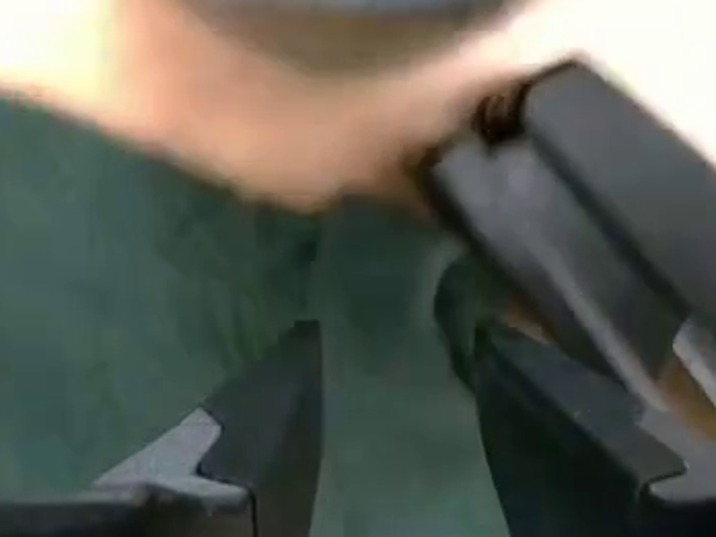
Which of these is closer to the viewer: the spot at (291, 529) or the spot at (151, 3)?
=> The spot at (291, 529).
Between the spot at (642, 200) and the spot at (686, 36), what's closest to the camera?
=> The spot at (642, 200).
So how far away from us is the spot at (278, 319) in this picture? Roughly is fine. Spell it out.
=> Fourteen centimetres.
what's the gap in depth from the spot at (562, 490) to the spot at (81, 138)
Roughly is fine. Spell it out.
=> Six centimetres.
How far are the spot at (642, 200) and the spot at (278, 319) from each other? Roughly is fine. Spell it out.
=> Seven centimetres.
